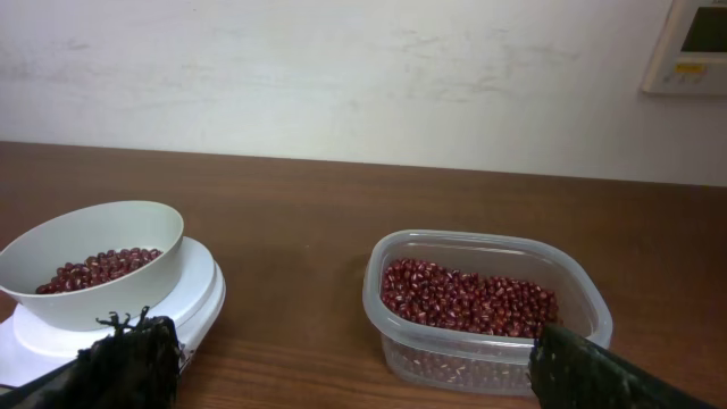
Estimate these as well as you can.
[request] What depth does the camera see the bowl at pixel x=103, y=243 at? (in centimetres)
[reply] ~32.4 centimeters.
[request] how far apart the bowl at pixel x=103, y=243 and the spot at x=311, y=58
(in centimetres)
[reply] ~37.8 centimeters.
[request] Guess how far the spot at x=379, y=393 is from the lens. (in centimetres)
[reply] ~26.4 centimeters.
[request] how far apart the spot at x=68, y=71 and the spot at x=691, y=101
(in centimetres)
[reply] ~96.7 centimeters.
[request] Depth reading at the spot at x=311, y=58? (in centimetres)
[reply] ~55.7 centimeters.
[request] I need to know: is the spot at x=68, y=71 nearer the camera than the spot at x=575, y=71 is? Write 1 for yes and 0 for no.
[reply] 0
[request] Taking depth into account, what's the distance between the spot at x=350, y=160 and the spot at x=607, y=26? (in centimetres)
[reply] ~41.0 centimeters.
[request] Estimate depth: the spot at x=350, y=160. (in centimetres)
[reply] ~63.0 centimeters.
